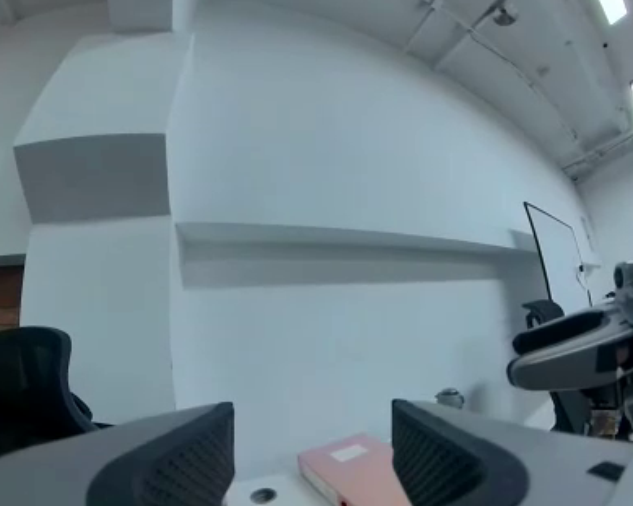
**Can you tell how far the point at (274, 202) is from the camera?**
28.3 inches

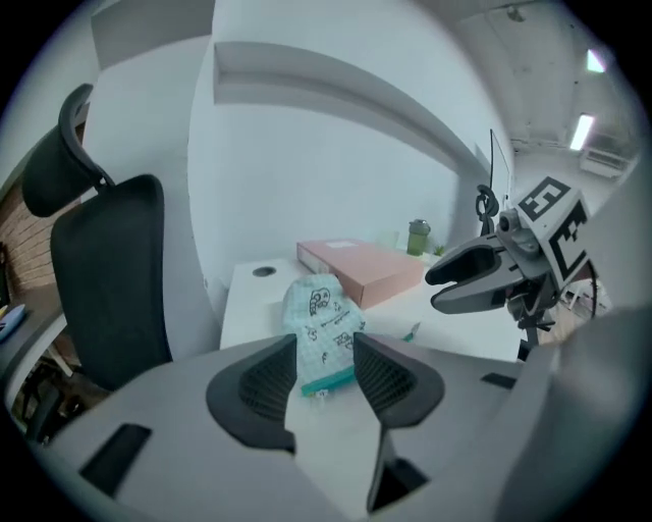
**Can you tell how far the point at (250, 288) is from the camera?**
13.6 inches

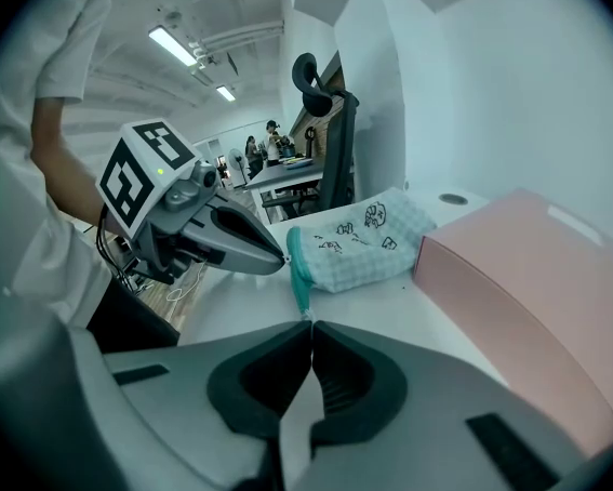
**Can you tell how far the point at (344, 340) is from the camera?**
3.0 inches

